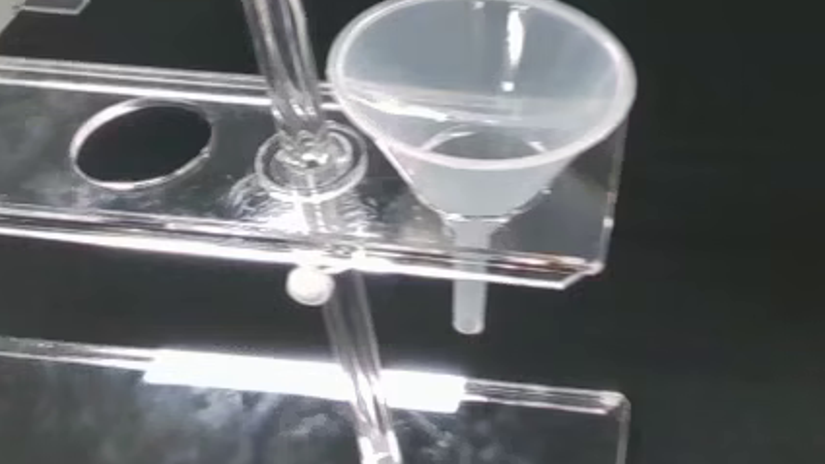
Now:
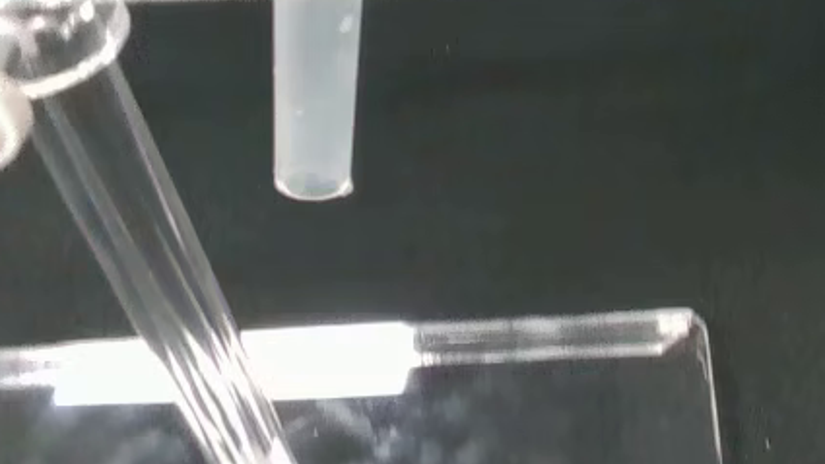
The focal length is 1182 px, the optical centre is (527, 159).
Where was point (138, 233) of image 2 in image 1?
[351, 325]
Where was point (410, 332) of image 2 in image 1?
[464, 382]
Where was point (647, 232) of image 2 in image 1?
[609, 342]
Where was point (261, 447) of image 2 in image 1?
[382, 431]
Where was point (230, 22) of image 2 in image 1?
hidden
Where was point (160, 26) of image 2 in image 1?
hidden
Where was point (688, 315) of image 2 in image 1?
[620, 396]
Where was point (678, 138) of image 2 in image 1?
[640, 287]
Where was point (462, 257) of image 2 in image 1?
[501, 341]
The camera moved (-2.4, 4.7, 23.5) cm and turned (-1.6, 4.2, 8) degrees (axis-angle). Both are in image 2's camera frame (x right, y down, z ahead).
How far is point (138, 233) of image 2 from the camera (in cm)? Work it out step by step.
In image 1: (351, 325)
Lens distortion: small
With the camera's turn undone = (351, 325) rotated by (1.6, -4.2, -8) degrees = (285, 323)
Parallax in x = 285 − 138 = 147 px
Pixels from centre = 285 − 527 = -242 px
Depth = (focal length × move right − pixels from centre × move ahead) / parallax = (1182 × (-2.4) − (-242) × 23.5) / 147 = (-2836.8 − (-5687)) / 147 = 2850.2 / 147 = 19.4 cm
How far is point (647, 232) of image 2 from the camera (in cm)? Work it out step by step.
In image 1: (609, 342)
Lens distortion: small
With the camera's turn undone = (609, 342) rotated by (1.6, -4.2, -8) degrees = (545, 301)
Parallax in x = 545 − 647 = -102 px
Pixels from centre = 545 − 527 = 18 px
Depth = (focal length × move right − pixels from centre × move ahead) / parallax = (1182 × (-2.4) − 18 × 23.5) / (-102) = (-2836.8 − 423) / (-102) = -3259.8 / (-102) = 32.0 cm
